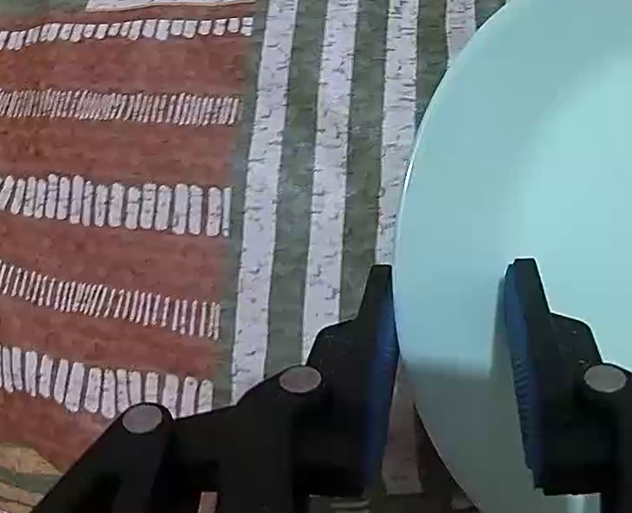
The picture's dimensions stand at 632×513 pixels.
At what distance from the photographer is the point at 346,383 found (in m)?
0.087

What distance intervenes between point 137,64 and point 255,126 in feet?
0.198

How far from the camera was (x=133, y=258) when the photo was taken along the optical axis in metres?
0.187

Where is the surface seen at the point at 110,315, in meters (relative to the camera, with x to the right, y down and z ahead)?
(-0.074, 0.023, 0.181)

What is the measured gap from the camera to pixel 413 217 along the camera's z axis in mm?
112

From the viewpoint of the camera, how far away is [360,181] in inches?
7.10

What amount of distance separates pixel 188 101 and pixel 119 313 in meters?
0.082

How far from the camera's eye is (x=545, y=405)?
7.5 centimetres

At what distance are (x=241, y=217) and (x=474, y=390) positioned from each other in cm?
10.5

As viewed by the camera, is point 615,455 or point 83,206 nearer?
point 615,455

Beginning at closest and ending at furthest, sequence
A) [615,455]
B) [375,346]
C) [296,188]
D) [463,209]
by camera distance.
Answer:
1. [615,455]
2. [375,346]
3. [463,209]
4. [296,188]

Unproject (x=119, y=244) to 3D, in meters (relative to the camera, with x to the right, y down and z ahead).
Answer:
(-0.073, -0.001, 0.188)

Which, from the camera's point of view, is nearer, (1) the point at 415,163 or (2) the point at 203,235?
(1) the point at 415,163

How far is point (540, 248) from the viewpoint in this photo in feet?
0.390

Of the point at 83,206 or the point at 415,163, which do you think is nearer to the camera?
the point at 415,163

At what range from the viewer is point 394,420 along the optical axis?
0.161 metres

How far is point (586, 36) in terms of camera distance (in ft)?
0.376

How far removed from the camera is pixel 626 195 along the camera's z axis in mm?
119

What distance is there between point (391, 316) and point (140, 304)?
107mm

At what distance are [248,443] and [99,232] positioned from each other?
5.49 inches

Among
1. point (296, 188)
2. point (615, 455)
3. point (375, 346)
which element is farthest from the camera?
point (296, 188)

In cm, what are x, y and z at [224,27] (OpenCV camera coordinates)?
(-4.0, -8.7, 19.5)

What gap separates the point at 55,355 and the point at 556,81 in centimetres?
18.5
